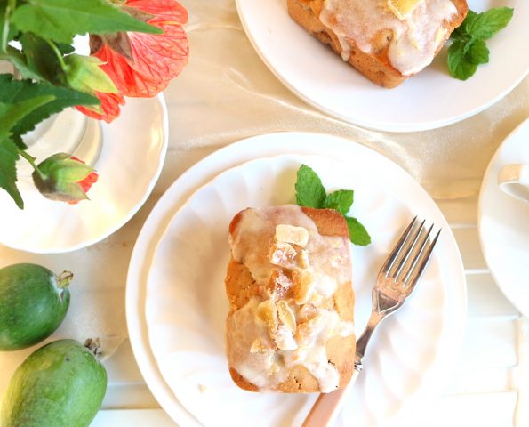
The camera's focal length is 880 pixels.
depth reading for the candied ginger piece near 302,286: 0.462 meters
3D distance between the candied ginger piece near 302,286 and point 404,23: 0.157 meters
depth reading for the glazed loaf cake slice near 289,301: 0.465 meters
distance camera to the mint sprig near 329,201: 0.509 meters
